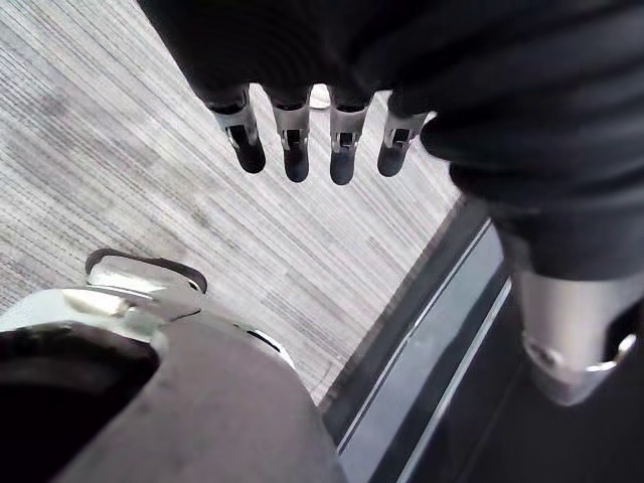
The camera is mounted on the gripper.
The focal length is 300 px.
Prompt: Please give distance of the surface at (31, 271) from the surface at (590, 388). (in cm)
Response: The distance from the surface at (31, 271) to the surface at (590, 388) is 64.7 cm.

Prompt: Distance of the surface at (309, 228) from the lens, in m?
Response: The estimated depth of the surface at (309, 228) from the camera is 0.648 m.

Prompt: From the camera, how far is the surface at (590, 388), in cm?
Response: The camera is separated from the surface at (590, 388) by 9.6 cm.

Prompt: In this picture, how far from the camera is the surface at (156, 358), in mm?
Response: The depth of the surface at (156, 358) is 107 mm.

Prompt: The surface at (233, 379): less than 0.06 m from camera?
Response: Nope

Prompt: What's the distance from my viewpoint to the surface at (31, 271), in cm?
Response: The camera is separated from the surface at (31, 271) by 46.2 cm.

